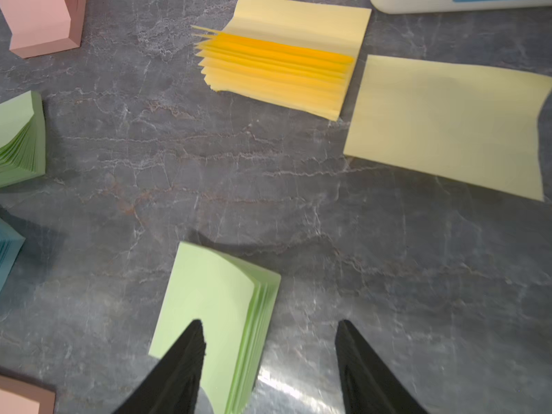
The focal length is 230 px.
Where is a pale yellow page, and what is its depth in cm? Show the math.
Pixel: (447, 119)
Endpoints: (442, 176), (469, 65)
Span in pixels = sqrt((469 - 442)^2 + (176 - 65)^2) = 114 px
Physical span ≈ 6.9 cm
Distance = focal length * physical span / span in pixels = 230 * 6.9 / 114 = 13.9 cm
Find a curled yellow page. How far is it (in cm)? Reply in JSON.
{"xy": [281, 56], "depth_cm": 16.5}
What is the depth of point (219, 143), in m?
0.185
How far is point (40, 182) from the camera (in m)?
0.227
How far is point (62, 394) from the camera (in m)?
0.192
